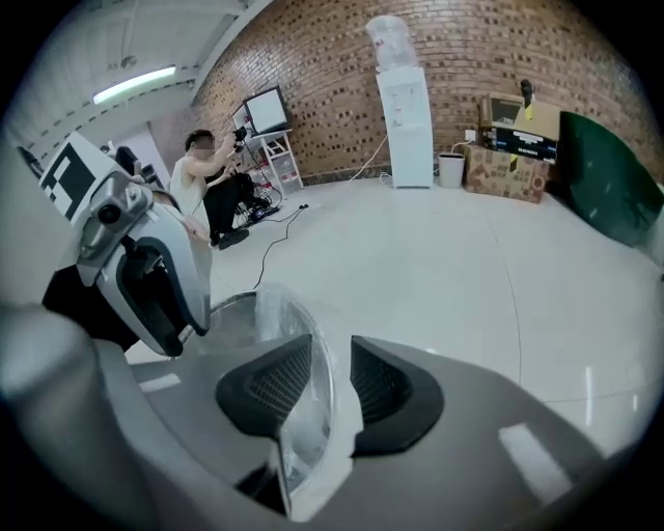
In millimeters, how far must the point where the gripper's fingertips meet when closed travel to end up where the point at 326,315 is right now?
393

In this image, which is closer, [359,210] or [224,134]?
[359,210]

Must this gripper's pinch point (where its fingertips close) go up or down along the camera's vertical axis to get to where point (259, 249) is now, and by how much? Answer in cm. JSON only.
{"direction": "up", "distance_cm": 12.2}

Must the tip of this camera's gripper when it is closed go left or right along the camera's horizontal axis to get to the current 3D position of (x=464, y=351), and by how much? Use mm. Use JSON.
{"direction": "right", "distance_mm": 334}

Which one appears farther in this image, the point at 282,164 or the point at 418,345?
the point at 282,164

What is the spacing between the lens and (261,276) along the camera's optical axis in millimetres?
725

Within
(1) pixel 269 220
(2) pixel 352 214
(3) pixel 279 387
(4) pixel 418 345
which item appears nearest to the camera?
(3) pixel 279 387

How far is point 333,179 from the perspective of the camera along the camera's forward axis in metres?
1.745

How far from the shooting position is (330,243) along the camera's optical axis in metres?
0.779

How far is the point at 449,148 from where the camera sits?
3.211ft

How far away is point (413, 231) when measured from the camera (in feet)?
2.225

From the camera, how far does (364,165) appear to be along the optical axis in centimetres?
146.7

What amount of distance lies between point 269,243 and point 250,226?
548 mm

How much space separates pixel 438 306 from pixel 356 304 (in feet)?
0.818

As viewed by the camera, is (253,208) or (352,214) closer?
(352,214)

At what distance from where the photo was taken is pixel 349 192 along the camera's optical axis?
1.302 m

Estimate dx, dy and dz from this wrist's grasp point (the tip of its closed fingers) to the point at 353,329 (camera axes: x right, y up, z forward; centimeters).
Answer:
(6.6, -14.5, 31.8)

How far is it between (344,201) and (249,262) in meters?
0.804

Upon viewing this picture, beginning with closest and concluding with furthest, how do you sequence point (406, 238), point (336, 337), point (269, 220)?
point (336, 337)
point (406, 238)
point (269, 220)

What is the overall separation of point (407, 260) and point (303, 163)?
185.0 cm

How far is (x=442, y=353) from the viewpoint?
1.003 ft

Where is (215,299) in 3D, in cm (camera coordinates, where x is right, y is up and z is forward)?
(-60.3, -20.1, 68.1)

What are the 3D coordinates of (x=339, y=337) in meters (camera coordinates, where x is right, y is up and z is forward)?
(0.020, -0.219, 0.415)

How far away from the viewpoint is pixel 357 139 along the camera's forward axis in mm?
1329

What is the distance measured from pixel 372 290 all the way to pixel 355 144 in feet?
5.099

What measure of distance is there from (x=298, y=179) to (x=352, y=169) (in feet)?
2.333

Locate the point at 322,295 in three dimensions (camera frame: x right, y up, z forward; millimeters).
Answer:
(-37, -124, 547)
